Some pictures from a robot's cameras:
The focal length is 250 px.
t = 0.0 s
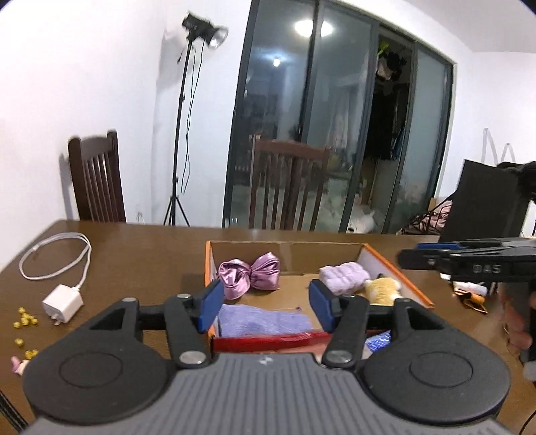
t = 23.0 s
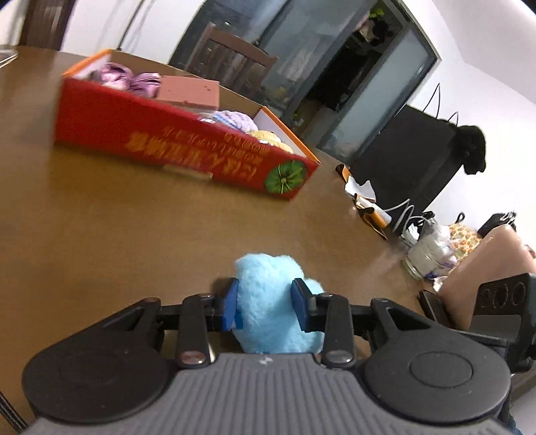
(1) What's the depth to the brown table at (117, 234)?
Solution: 0.160 metres
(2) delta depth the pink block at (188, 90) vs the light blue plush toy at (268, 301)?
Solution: 0.209 metres
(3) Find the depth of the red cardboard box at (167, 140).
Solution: 0.229 metres
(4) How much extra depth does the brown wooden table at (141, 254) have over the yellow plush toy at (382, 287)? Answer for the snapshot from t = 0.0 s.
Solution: 0.101 metres
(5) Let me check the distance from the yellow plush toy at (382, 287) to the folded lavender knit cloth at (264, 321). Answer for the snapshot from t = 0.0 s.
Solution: 0.209 metres
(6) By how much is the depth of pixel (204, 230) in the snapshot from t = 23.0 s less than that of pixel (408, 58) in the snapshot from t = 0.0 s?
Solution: 1.716 metres
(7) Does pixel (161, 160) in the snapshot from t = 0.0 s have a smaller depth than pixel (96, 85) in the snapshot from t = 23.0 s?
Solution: No
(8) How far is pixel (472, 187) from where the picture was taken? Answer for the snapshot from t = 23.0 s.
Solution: 1.982 metres
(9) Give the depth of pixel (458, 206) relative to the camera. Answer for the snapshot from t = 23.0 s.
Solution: 2.091 metres
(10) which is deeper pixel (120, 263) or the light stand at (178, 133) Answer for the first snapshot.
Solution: The light stand at (178, 133)
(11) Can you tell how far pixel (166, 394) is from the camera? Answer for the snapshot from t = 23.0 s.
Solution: 0.044 metres
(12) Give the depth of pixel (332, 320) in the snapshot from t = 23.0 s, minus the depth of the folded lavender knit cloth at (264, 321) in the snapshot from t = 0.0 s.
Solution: -0.237 metres
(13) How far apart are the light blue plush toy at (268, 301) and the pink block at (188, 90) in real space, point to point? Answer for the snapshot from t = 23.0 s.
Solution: 0.356 metres
